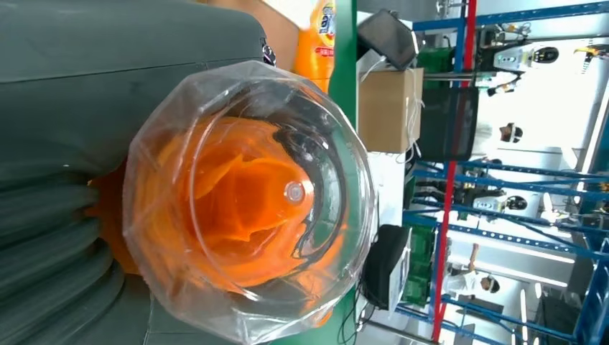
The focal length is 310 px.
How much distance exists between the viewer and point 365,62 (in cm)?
71.2
